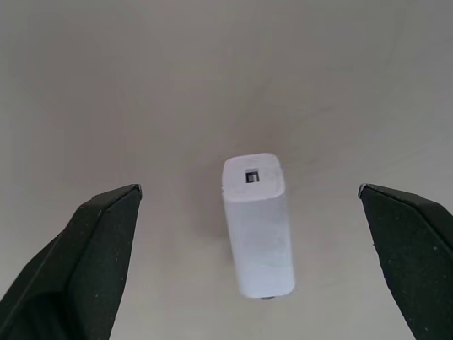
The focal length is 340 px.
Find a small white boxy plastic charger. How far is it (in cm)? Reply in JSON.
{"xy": [258, 224], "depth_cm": 10.7}
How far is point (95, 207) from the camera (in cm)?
7.7
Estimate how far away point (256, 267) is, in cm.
11.3
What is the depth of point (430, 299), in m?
0.070
